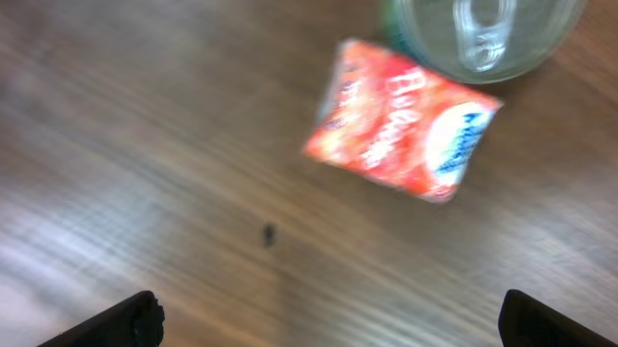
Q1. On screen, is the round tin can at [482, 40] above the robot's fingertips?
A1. Yep.

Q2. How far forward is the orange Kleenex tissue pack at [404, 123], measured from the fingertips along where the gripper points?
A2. 6.5 centimeters.

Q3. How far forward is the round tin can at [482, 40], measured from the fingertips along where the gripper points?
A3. 7.8 centimeters.

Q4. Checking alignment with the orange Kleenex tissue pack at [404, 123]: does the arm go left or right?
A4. Right.

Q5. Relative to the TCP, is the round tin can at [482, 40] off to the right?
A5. Yep.

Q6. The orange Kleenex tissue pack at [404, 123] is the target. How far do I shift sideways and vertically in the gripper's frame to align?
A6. 3.1 centimeters right, then 3.5 centimeters up.

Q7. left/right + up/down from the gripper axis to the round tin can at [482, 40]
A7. 6.2 centimeters right, then 6.6 centimeters up.

